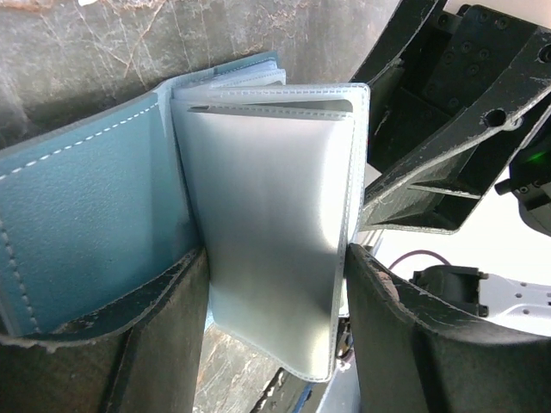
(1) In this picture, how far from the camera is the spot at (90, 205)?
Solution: The spot at (90, 205) appears at a camera distance of 0.095 meters.
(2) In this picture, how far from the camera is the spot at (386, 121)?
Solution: The spot at (386, 121) appears at a camera distance of 0.215 meters.
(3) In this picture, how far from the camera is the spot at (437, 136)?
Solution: The spot at (437, 136) appears at a camera distance of 0.162 meters.
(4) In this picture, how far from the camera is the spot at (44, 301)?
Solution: The spot at (44, 301) appears at a camera distance of 0.087 meters.
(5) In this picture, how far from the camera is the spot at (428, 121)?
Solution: The spot at (428, 121) appears at a camera distance of 0.203 meters.
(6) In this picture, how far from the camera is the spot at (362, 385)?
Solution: The spot at (362, 385) appears at a camera distance of 0.116 meters.
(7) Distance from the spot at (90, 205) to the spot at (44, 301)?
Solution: As the crow flies, the spot at (44, 301) to the spot at (90, 205) is 0.025 meters.
